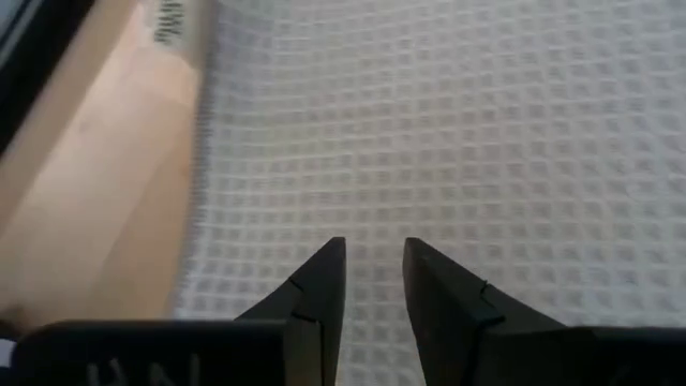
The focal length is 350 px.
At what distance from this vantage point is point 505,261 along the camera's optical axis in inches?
4.45

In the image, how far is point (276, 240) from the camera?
136 millimetres

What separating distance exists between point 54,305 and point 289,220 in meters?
0.121

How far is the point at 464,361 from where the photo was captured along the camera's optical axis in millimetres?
66

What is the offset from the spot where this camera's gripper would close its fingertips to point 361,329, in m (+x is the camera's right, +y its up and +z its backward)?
(-0.005, -0.027, -0.010)

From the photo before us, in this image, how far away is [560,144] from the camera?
11.6cm

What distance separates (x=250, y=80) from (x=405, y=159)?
8.0 centimetres

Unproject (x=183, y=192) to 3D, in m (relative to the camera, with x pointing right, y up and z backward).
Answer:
(-0.071, 0.002, -0.151)

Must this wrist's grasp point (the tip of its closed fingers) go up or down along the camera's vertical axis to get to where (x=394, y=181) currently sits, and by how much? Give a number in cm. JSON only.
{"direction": "up", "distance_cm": 2.5}

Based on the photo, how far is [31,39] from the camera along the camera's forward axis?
7.17 inches

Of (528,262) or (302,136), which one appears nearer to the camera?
(528,262)

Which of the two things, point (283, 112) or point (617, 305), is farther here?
point (283, 112)

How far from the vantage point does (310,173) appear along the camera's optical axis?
138 millimetres

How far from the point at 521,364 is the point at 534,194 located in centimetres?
8.0

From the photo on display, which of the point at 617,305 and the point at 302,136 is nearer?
the point at 617,305

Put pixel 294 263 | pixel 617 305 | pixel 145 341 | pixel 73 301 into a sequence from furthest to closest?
1. pixel 73 301
2. pixel 294 263
3. pixel 617 305
4. pixel 145 341

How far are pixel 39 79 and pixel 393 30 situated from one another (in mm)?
193

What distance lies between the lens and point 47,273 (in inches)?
6.37

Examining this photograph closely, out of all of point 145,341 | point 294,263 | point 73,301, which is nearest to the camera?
point 145,341

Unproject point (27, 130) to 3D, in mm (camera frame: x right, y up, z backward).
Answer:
(-172, 36, -185)

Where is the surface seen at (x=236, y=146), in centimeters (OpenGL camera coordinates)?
(-4.7, 2.2, -15.0)

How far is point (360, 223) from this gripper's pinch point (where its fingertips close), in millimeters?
22

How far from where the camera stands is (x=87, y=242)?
159 mm

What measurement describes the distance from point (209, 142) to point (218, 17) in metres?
0.064

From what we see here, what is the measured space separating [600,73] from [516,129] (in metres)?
0.033

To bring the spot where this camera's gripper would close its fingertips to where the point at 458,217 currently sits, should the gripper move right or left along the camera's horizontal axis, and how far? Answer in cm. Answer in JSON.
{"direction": "right", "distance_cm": 2.9}

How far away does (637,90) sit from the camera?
0.371 feet
